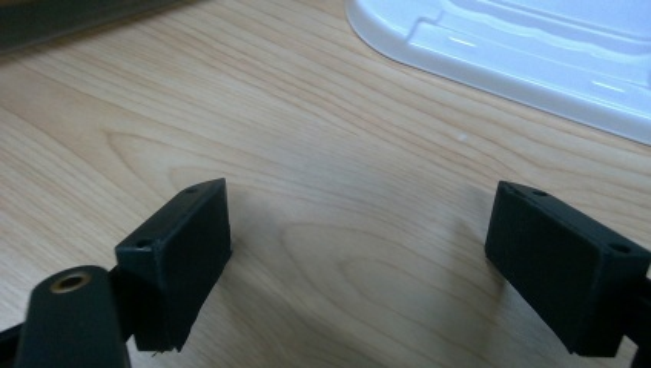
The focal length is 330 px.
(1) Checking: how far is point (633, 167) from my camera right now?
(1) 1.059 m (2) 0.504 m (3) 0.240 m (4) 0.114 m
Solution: 4
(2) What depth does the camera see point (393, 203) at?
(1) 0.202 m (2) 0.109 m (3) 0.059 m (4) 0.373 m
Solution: 2
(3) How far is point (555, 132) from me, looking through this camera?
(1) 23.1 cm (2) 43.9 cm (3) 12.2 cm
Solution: 3
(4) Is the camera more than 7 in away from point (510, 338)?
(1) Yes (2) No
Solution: 2
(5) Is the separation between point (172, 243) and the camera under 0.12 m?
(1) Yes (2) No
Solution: 1
